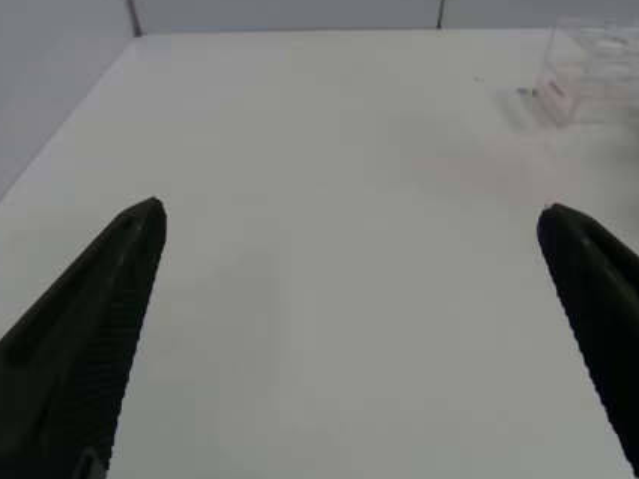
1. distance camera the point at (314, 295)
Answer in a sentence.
The depth is 30.5 cm.
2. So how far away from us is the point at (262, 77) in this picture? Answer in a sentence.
The camera is 52.1 cm from the point at (262, 77).
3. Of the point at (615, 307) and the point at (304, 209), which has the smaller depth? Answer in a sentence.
The point at (615, 307) is the nearer one.
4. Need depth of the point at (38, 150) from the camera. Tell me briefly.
About 42.2 cm from the camera.
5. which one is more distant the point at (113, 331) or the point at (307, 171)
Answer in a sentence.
The farther one is the point at (307, 171).
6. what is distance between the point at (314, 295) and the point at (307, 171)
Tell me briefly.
Roughly 13.1 cm.
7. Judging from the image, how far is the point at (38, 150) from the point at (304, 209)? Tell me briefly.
approx 25.2 cm
